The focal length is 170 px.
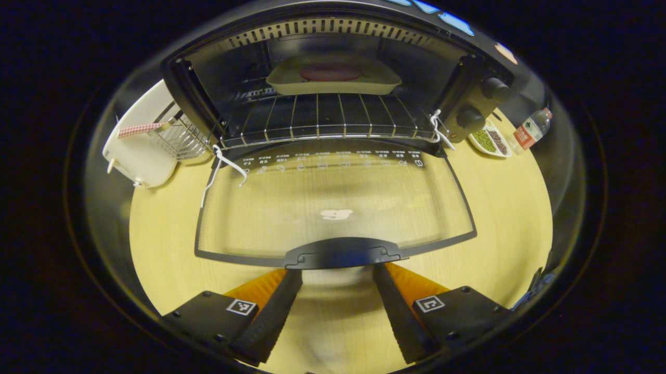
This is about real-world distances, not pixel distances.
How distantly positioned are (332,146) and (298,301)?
20.3 cm

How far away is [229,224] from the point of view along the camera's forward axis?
0.531ft

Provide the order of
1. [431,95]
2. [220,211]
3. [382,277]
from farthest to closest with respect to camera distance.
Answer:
[220,211], [431,95], [382,277]

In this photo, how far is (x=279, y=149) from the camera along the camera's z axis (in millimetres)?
200

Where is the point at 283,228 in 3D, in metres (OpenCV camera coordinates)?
(-0.050, 0.044, 0.160)

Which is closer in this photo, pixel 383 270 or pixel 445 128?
pixel 383 270

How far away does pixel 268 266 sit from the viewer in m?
0.131

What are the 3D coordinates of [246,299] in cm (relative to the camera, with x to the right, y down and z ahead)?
(-5.3, 7.6, 7.1)

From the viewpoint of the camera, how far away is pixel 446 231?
155mm

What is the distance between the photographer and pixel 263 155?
19.8 centimetres

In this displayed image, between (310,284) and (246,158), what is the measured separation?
0.188 metres

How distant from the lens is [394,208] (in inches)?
6.64

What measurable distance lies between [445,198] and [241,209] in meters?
0.246

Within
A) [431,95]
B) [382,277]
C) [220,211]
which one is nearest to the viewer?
[382,277]

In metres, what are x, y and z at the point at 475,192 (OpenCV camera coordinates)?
(0.211, 0.002, 0.179)

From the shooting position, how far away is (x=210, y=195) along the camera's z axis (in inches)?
6.99

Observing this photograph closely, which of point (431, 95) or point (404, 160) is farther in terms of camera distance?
point (404, 160)

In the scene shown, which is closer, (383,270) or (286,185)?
(383,270)

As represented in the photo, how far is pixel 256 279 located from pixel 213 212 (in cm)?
12.2

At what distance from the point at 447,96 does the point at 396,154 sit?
108 millimetres

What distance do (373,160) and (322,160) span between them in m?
0.061

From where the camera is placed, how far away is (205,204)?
17.3 cm

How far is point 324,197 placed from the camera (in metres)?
0.174
